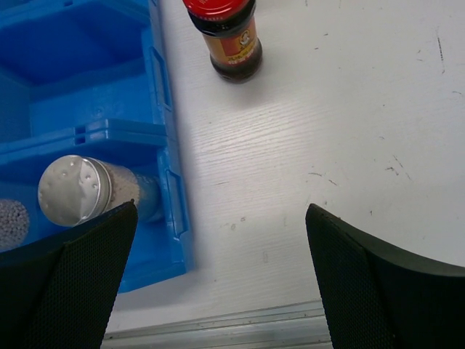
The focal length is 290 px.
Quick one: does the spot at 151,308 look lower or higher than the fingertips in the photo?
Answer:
lower
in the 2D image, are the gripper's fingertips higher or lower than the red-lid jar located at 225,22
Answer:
lower
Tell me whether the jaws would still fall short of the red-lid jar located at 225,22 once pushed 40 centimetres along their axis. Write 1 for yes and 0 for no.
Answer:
0
